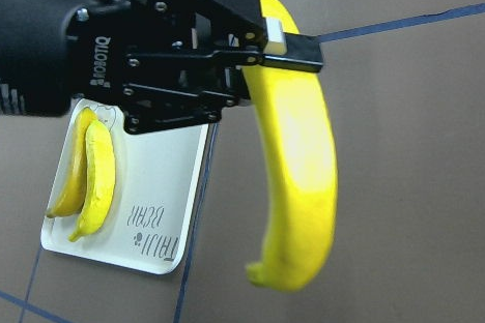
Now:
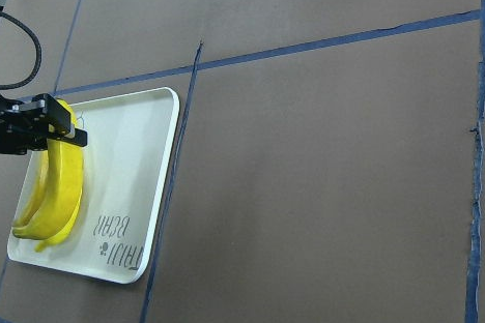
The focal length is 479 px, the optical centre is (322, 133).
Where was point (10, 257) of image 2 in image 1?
[44, 246]
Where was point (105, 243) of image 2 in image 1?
[139, 234]
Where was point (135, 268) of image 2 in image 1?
[170, 259]
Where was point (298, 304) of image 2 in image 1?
[342, 299]
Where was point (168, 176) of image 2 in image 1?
[203, 167]
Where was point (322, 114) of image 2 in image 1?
[364, 103]
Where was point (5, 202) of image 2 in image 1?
[38, 191]
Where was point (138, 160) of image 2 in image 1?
[171, 151]
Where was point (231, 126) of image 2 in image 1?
hidden
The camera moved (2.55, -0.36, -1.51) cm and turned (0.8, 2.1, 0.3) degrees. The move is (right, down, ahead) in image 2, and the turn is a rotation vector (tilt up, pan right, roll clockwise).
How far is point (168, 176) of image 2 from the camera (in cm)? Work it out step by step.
Match in image 1: (203, 167)
Lens distortion: small
Without the rotation = (203, 167) rotated by (-0.8, -2.1, -0.3) degrees = (184, 175)
Parallax in x = 184 - 168 = 16 px
Pixels from centre = 184 - 322 = -138 px
Depth = (focal length * move right - pixels from centre * move ahead) / parallax = (479 * 2.55 - (-138) * (-1.51)) / 16 = (1221.45 - 208.38) / 16 = 1013.07 / 16 = 63.3 cm
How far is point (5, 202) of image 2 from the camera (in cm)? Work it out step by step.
Match in image 1: (38, 191)
Lens distortion: small
Without the rotation = (38, 191) rotated by (-0.8, -2.1, -0.3) degrees = (14, 201)
Parallax in x = 14 - 5 = 9 px, too small to triangulate
Depth by eye: about 88.0 cm
